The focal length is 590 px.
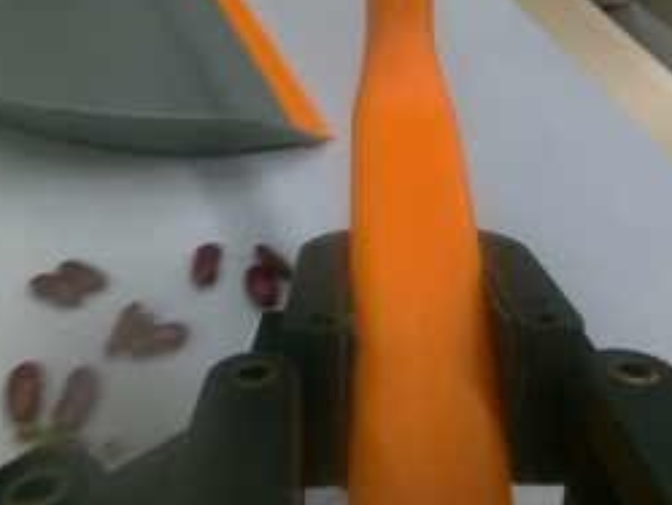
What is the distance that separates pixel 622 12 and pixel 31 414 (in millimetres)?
2083

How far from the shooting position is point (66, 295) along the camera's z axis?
0.170 metres

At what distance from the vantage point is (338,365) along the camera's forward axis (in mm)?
76

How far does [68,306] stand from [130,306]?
0.017 metres

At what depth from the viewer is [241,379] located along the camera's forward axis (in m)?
0.070

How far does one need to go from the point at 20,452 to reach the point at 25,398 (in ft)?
0.045

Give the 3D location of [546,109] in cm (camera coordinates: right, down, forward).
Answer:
(10.0, -6.8, 27.3)

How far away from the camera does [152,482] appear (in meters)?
0.065

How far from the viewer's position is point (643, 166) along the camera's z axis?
25.9 centimetres

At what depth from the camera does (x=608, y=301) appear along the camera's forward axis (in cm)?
20.7

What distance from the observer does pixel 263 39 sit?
26.2cm

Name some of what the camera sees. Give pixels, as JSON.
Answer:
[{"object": "handle", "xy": [414, 195]}]

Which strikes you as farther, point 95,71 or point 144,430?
point 95,71

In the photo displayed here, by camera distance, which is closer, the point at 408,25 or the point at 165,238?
the point at 408,25

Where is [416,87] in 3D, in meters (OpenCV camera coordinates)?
(0.013, -0.026, 0.091)

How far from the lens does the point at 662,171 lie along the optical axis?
0.849 feet

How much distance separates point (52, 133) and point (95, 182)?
22 millimetres
